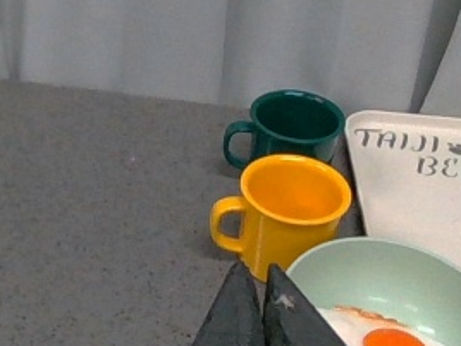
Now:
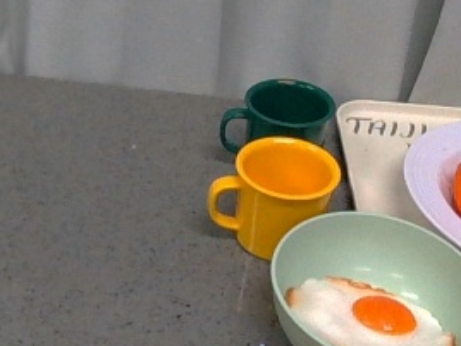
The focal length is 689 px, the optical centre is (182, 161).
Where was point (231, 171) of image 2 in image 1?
[235, 189]
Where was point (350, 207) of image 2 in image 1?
[359, 227]
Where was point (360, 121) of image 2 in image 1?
[369, 132]
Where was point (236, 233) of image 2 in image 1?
[240, 256]
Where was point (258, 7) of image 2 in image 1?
[264, 13]
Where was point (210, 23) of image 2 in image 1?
[214, 28]
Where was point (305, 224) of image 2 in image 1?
[314, 251]
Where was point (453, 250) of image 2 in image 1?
out of view
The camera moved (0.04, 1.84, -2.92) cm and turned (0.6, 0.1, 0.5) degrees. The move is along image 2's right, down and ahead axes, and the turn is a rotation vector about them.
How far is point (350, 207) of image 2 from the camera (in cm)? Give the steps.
In image 1: (359, 227)
Lens distortion: small
Without the rotation = (359, 227) rotated by (-0.6, -0.1, -0.5) degrees = (359, 233)
Disparity in y = 233 - 207 = 26 px
Pixels from centre = 233 - 161 = 72 px
Depth = (focal length · move down - pixels from centre · move ahead) / disparity = (689 · 1.84 - 72 · (-2.92)) / 26 = (1267.76 - (-210.24)) / 26 = 1478 / 26 = 56.8 cm
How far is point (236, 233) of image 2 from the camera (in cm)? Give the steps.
In image 1: (240, 256)
Lens distortion: small
Without the rotation = (240, 256) rotated by (-0.6, -0.1, -0.5) degrees = (240, 263)
Disparity in y = 263 - 233 = 30 px
Pixels from centre = 263 - 161 = 102 px
Depth = (focal length · move down - pixels from centre · move ahead) / disparity = (689 · 1.84 - 102 · (-2.92)) / 30 = (1267.76 - (-297.84)) / 30 = 1565.6 / 30 = 52.2 cm
